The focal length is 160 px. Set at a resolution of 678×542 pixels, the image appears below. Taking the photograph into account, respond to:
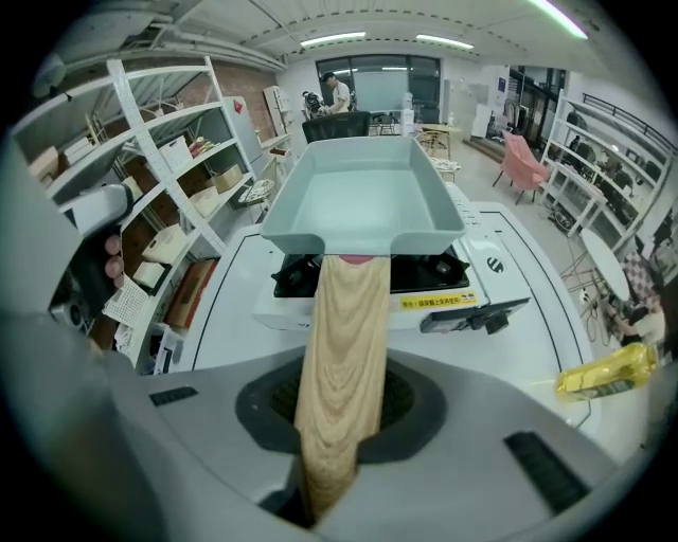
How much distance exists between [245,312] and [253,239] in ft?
0.680

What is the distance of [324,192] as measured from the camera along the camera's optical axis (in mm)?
173

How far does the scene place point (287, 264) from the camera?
19.7 cm

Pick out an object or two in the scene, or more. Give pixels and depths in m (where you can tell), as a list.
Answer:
- stove (425, 291): 0.154 m
- pan (367, 196): 0.161 m
- handle (345, 348)

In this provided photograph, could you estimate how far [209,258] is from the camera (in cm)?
128.2

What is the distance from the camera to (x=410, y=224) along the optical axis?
142 millimetres

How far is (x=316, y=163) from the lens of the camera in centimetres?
19.4

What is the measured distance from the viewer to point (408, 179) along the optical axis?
16.9 cm

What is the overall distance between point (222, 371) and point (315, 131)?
1328mm

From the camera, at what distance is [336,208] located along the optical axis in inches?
6.20

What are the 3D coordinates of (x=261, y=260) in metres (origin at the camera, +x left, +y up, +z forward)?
(0.183, 0.013, 0.330)

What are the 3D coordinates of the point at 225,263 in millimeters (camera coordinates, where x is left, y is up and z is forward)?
(296, 10, 344)

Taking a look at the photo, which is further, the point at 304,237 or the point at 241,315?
the point at 241,315

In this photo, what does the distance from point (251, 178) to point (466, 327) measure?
2268 millimetres

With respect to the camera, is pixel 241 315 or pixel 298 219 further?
pixel 241 315

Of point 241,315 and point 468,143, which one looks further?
point 468,143

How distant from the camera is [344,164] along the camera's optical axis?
0.191m

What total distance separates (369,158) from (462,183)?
265.5 centimetres
